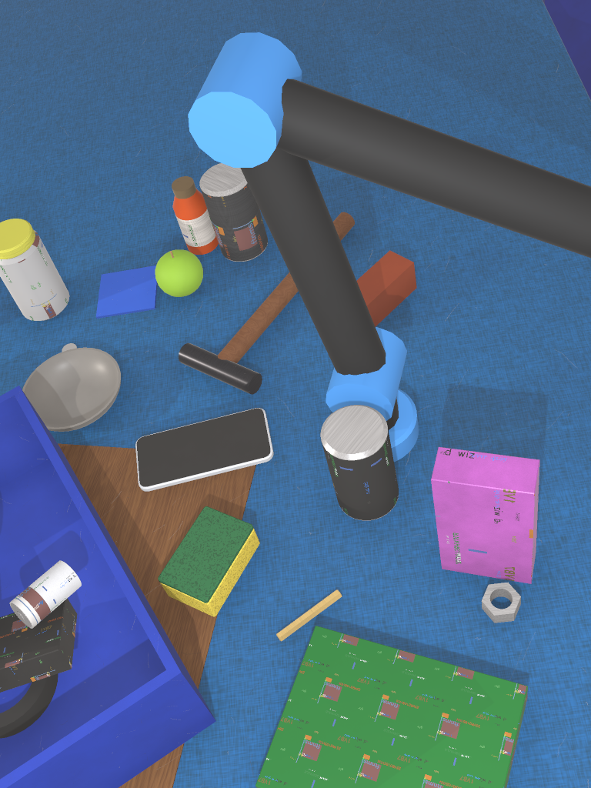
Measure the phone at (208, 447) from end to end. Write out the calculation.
Real span: about 15.6 cm
Edge pixels: (137, 465), (269, 432)
Span in pixels = sqrt((269 - 137)^2 + (465 - 432)^2) = 136 px
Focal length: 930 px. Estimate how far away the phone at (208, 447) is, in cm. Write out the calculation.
Distance from the camera = focal length * real span / span in pixels = 930 * 15.6 / 136 = 106.7 cm
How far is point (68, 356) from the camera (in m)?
1.172
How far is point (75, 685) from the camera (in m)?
0.916
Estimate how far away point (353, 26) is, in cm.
157.1
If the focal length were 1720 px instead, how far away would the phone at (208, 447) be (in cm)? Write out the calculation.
Distance from the camera = focal length * real span / span in pixels = 1720 * 15.6 / 136 = 197.3 cm
